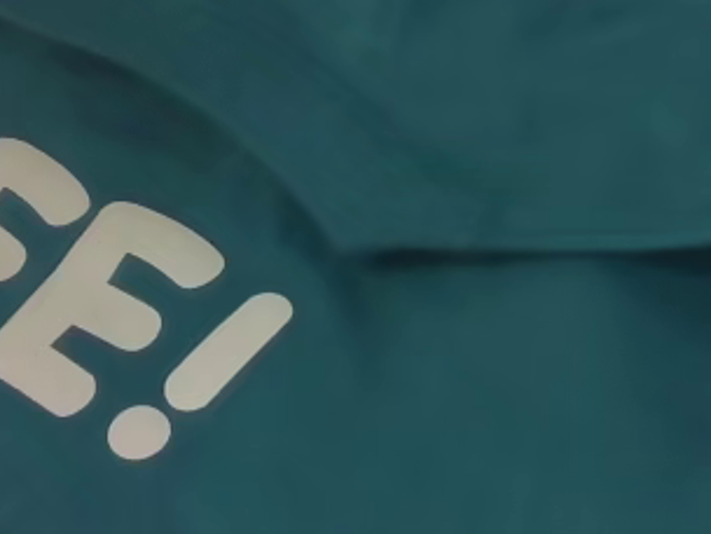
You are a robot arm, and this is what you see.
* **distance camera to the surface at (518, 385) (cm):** 30.4
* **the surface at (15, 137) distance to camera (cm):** 36.5
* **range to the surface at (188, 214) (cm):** 34.5
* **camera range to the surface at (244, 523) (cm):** 30.0
